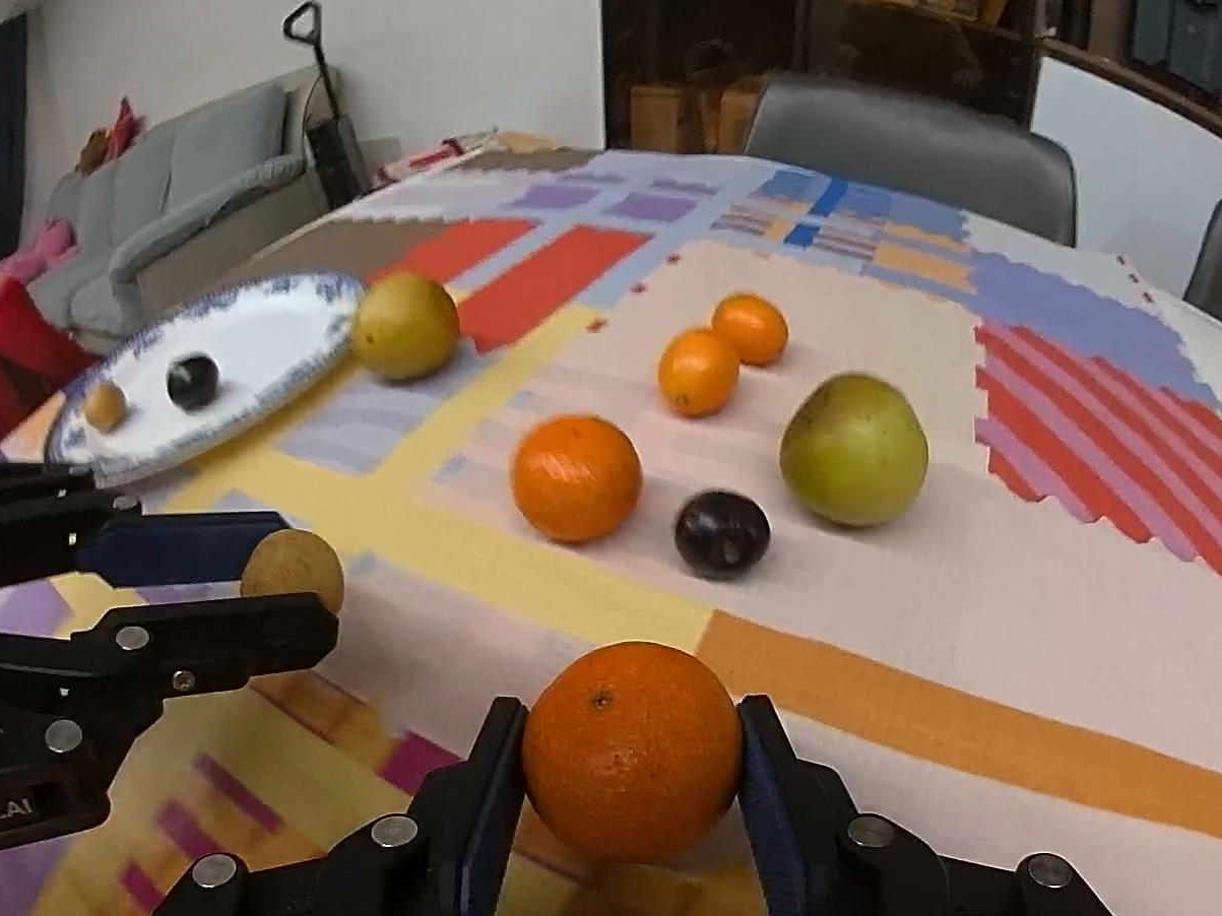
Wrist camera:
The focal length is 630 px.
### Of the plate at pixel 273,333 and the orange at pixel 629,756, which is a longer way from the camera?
the plate

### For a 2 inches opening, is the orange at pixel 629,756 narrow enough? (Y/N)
Y

